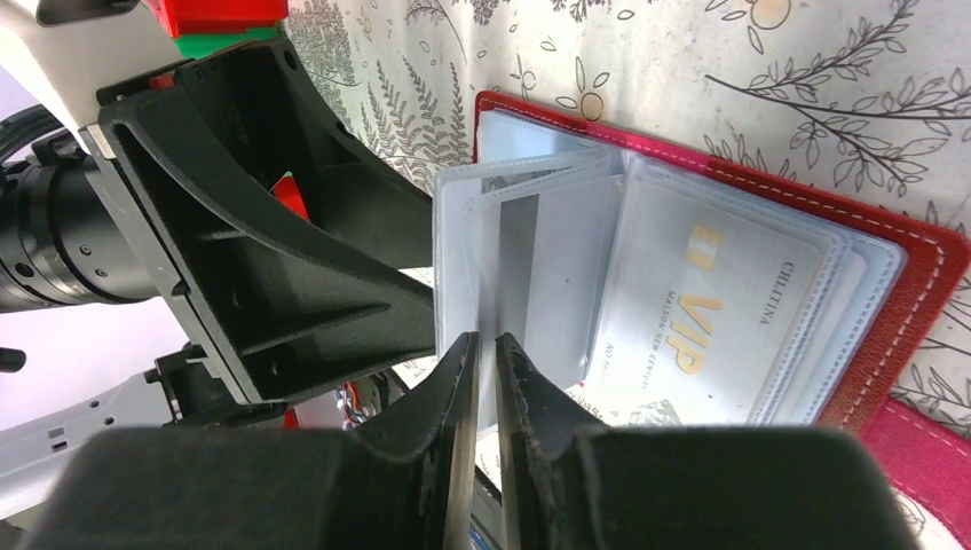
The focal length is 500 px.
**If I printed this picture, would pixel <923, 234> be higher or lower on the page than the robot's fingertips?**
Higher

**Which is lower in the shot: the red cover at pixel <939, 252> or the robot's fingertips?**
The robot's fingertips

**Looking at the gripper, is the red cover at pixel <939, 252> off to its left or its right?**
Right

